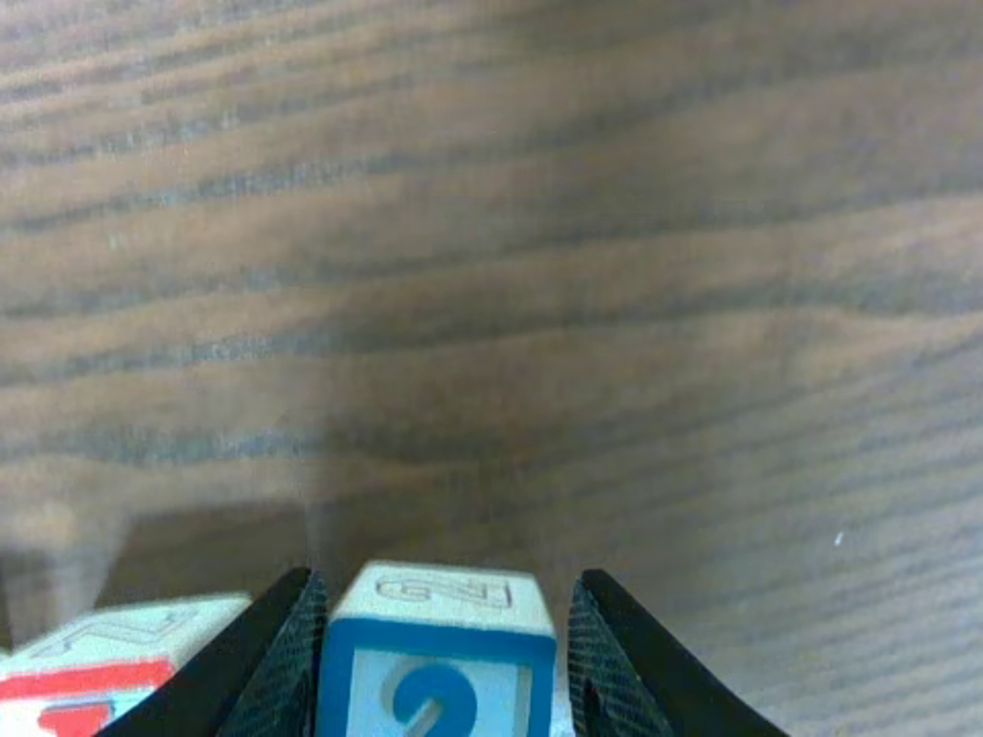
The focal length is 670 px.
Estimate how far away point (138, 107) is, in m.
0.12
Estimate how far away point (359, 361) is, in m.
0.12
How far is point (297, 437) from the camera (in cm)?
11.6
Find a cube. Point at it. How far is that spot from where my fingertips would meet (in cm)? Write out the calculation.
Where the fingertips would meet: at (433, 604), depth ≈ 9.5 cm
Cube: at (439, 647), depth ≈ 8.0 cm
Forward = object depth - fingertip depth = 8.0 - 9.5 = -1.5 cm
Right of the fingertips ≈ 0.1 cm
Down from the fingertips ≈ 0.0 cm
Total distance = sqrt(forward^2 + right^2 + down^2) = sqrt((-1.5)^2 + 0.1^2 + 0.0^2) = 1.5 cm
